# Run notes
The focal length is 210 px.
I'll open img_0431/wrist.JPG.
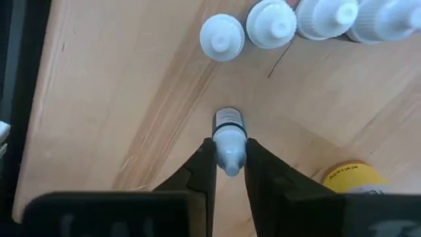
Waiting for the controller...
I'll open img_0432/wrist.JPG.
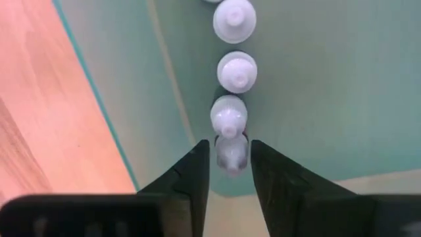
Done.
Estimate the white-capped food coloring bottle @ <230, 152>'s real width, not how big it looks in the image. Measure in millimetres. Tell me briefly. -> 15 mm, roughly.
